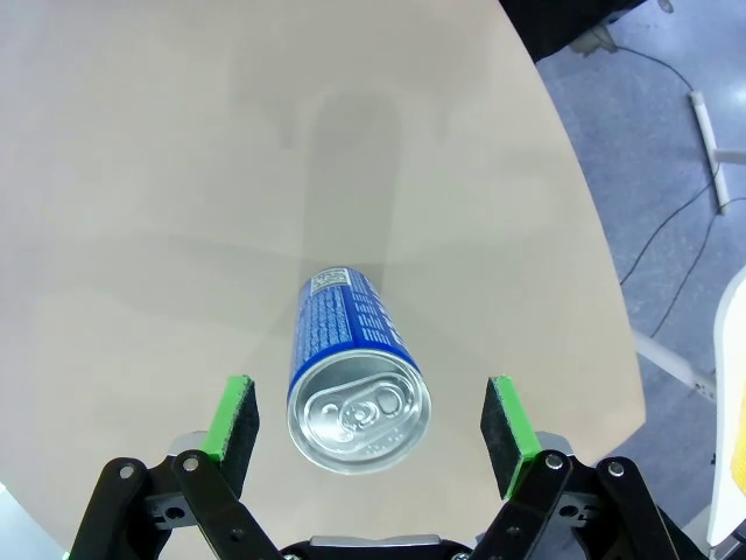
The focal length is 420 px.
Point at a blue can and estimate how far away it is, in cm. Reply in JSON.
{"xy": [351, 373], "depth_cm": 14.3}
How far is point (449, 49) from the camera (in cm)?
23.7
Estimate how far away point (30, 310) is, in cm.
24.1
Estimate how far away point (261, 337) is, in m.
0.269
